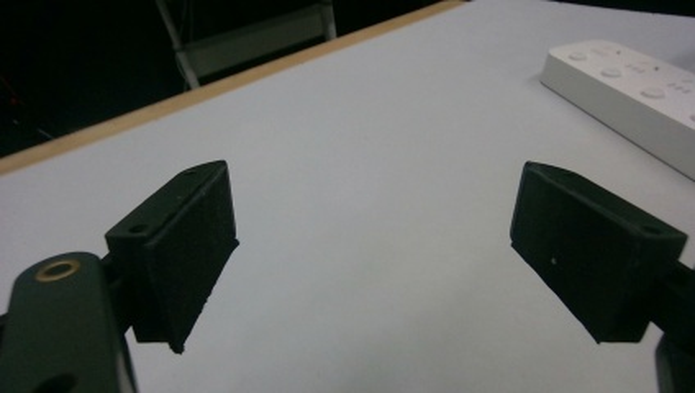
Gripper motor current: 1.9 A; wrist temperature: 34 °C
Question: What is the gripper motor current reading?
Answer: The gripper motor current is 1.9 A.

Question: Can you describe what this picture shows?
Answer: A dark two-fingered gripper is held open over a mostly bare, pale tabletop, with part of a white object at the upper right and a dark background behind.

Question: what is distance of the spot at 613,357 to the camera
(in mm) Just the number.
Answer: 164

Question: Which one is closer up, the spot at 43,328 or the spot at 507,303?
Answer: spot at 43,328

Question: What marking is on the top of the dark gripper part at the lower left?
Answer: A brass-coloured ring

Question: i need the depth for the spot at 515,45
(in mm) Just the number.
Answer: 460

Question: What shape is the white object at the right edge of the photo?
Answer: It is a long, rectangular block with small raised bumps on top.

Question: Would you say the point at 631,90 lies more than 100mm from where the camera is?
Answer: Yes

